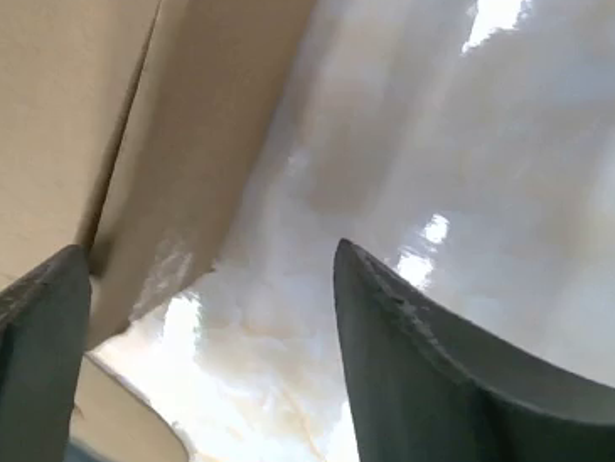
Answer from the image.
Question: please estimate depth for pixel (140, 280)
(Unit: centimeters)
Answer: 16.8 centimeters

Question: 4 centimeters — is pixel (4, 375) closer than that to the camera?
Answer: no

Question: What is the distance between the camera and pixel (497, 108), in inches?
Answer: 6.4 inches

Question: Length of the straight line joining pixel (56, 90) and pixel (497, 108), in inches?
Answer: 4.0 inches

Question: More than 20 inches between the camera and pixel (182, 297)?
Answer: no

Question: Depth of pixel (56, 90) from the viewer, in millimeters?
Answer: 135 millimeters

